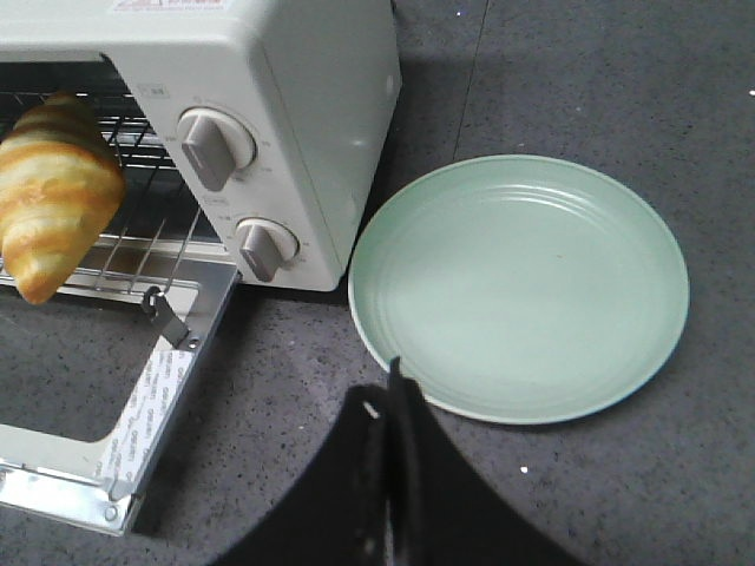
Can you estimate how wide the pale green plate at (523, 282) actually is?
19.2 centimeters
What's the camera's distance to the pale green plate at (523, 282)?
37.0 centimeters
